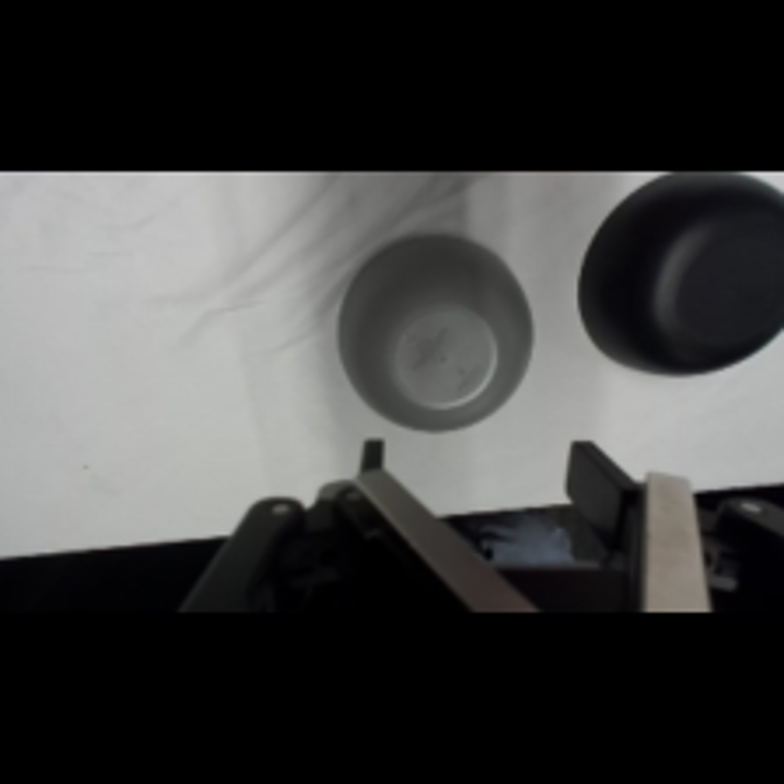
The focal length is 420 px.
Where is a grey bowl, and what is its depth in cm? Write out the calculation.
Pixel: (435, 334)
Endpoints: (435, 236), (435, 428)
Span in the image = 428 − 236 = 192 px
Actual span ≈ 16.1 cm
Distance = focal length × actual span / span in the image = 420 × 16.1 / 192 = 35.2 cm
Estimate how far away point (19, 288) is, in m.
0.363
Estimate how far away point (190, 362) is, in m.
0.391
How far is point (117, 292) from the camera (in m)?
0.367
